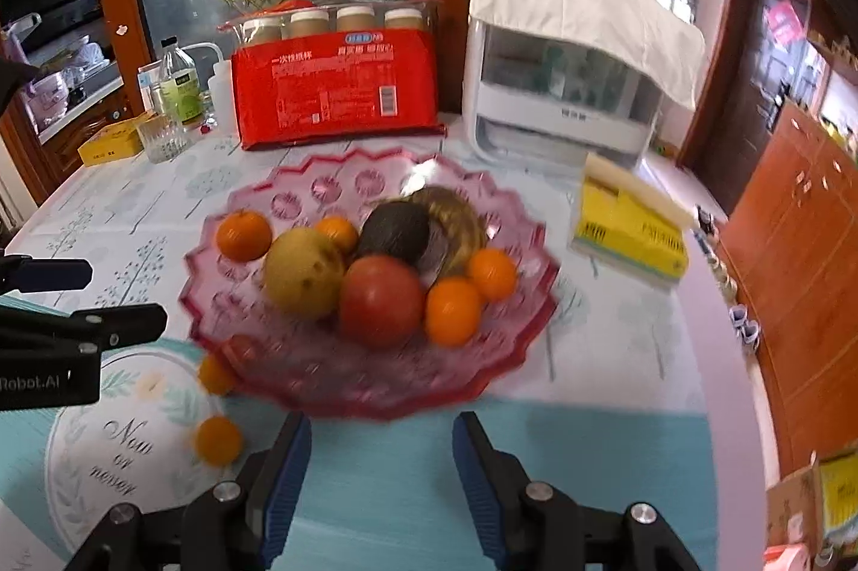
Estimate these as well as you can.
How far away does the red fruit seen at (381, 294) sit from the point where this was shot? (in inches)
Around 9in.
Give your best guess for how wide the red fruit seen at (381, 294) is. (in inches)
Around 2in across.
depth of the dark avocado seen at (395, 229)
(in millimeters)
Approximately 290mm.
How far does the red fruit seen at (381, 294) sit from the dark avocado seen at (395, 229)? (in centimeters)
It comes to 8cm.
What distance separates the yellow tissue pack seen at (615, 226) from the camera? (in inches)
Roughly 12in.
